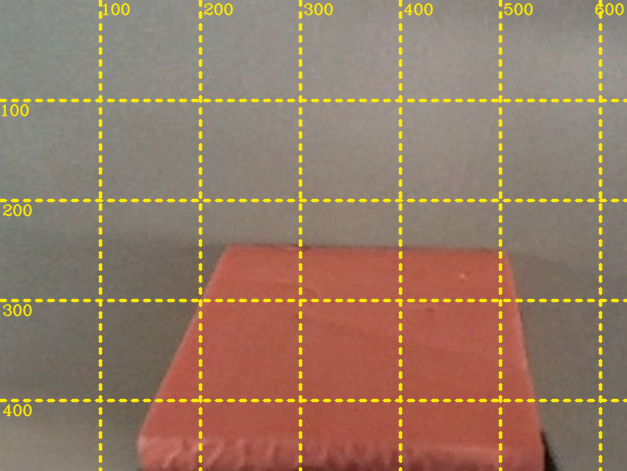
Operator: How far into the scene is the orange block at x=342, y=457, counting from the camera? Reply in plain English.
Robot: The distance from the camera to the orange block at x=342, y=457 is 12.2 cm.
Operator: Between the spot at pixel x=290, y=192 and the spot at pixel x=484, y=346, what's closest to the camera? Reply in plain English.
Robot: Of the spot at pixel x=484, y=346 and the spot at pixel x=290, y=192, the one nearer the lens is the spot at pixel x=484, y=346.
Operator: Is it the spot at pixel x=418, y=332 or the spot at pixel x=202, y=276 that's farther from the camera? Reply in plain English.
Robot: Comparing the spot at pixel x=202, y=276 and the spot at pixel x=418, y=332, the more distant object is the spot at pixel x=202, y=276.
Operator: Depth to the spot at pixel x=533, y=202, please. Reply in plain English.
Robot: The z-distance from the camera to the spot at pixel x=533, y=202 is 16.0 cm.
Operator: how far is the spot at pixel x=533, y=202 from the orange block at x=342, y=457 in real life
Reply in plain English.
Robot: Straight-line distance, the orange block at x=342, y=457 to the spot at pixel x=533, y=202: 6.9 cm.
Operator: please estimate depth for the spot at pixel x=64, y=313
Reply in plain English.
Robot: The spot at pixel x=64, y=313 lies at roughly 18.8 cm from the camera.
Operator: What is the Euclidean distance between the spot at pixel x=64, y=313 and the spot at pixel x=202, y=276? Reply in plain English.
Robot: The 3D distance between the spot at pixel x=64, y=313 and the spot at pixel x=202, y=276 comes to 3.4 cm.
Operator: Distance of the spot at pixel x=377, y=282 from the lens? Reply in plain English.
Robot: The spot at pixel x=377, y=282 lies at roughly 15.8 cm from the camera.
